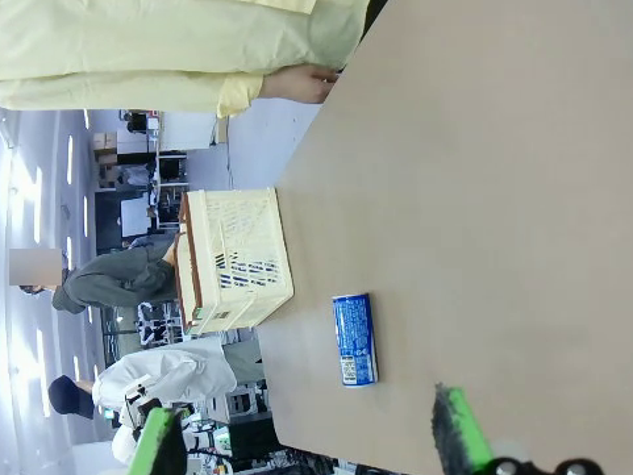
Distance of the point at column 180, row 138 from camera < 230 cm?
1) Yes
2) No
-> 2
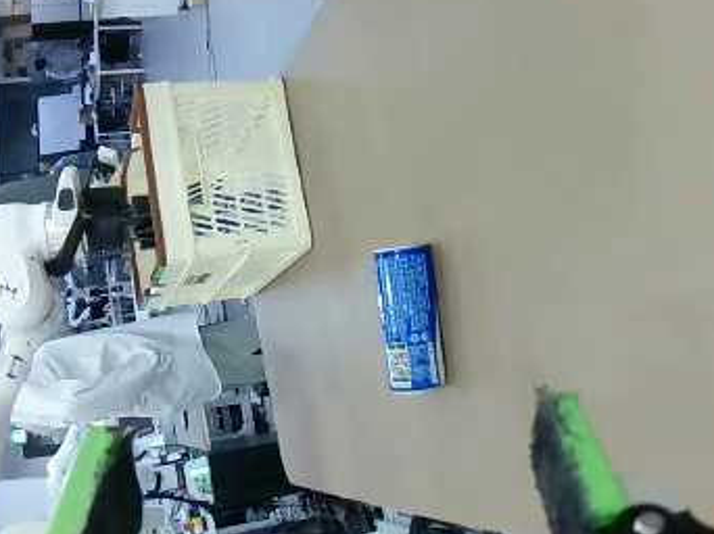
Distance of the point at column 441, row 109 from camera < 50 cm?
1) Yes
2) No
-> 2
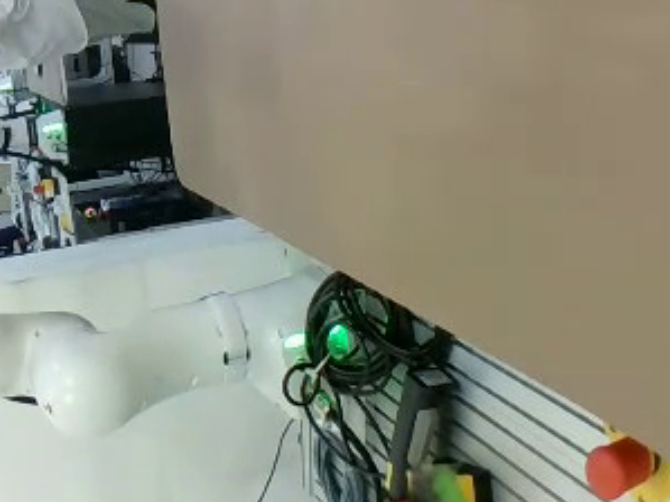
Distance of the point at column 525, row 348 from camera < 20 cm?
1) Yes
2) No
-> 2
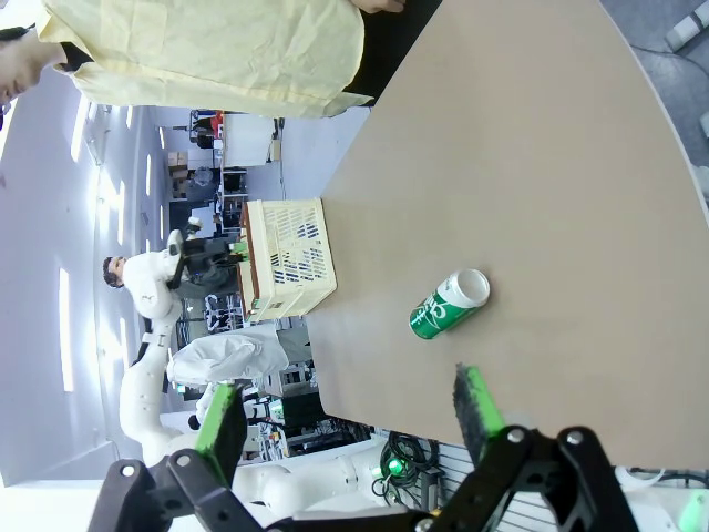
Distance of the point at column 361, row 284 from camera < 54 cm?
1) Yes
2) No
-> 2
